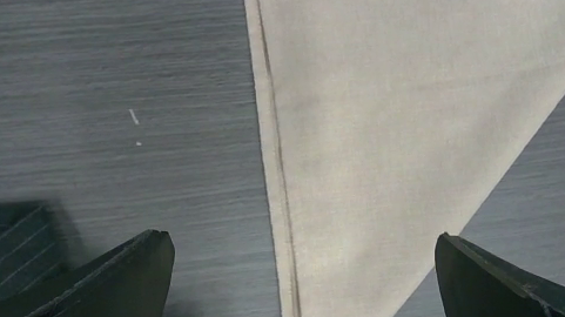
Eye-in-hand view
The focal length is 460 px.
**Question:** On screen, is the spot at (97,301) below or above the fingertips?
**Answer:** below

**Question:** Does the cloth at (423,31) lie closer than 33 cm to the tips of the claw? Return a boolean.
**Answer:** true

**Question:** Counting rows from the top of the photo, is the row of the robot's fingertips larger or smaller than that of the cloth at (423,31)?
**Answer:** larger

